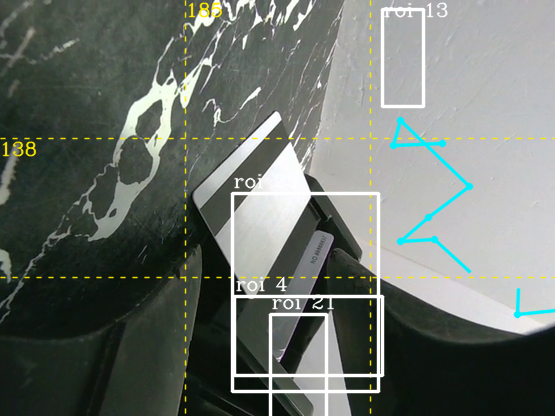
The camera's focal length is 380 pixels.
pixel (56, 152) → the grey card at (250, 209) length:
10.3 cm
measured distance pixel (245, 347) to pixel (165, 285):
6.0 cm
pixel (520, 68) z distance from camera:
24.0 cm
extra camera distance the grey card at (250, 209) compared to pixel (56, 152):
9.9 cm
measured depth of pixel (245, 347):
14.8 cm
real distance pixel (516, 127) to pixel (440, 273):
39.0 cm
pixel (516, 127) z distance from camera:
28.6 cm
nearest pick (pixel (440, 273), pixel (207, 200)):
pixel (207, 200)
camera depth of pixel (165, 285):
10.2 cm
